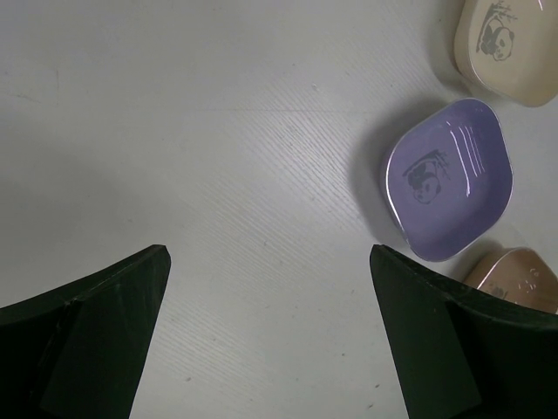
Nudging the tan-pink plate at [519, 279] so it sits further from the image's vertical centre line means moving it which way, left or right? right
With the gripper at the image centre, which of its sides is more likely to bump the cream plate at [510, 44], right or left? right
